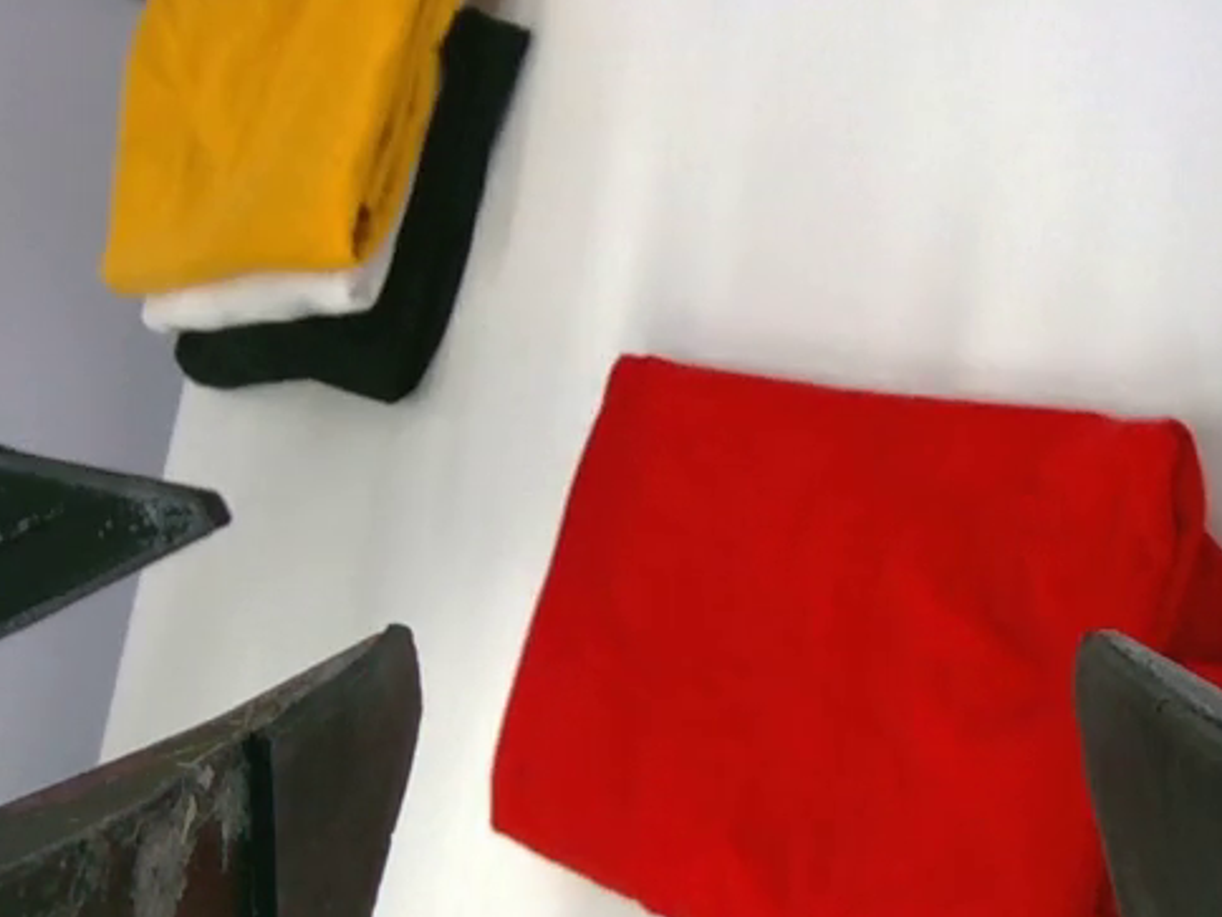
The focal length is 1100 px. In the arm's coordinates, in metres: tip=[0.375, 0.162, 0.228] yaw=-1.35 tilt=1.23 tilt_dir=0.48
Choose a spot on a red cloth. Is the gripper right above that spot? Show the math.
Red cloth: pixel (842, 564)
Spot straight below the gripper: (1190, 737)
Gap right in the picture: about -0.114 m
Gap up in the picture: about 0.066 m
Picture right, in the arm's axes = (cos(yaw), sin(yaw)) = (cos(-1.35), sin(-1.35)) = (0.219, -0.976)
Picture up, in the arm's axes = (-sin(yaw), cos(yaw)) = (0.976, 0.219)
Move = gap right * picture right + gap up * picture up = -0.114 * (0.219, -0.976) + 0.066 * (0.976, 0.219) = (0.039, 0.126) m
New position = tip + move = (0.375, 0.162) + (0.039, 0.126) = (0.414, 0.288) m
Length of the move = sqrt(0.039^2 + 0.126^2) = 0.132 m
Lined up (within 0.02 m)? 0.132 >= 0.02, so no
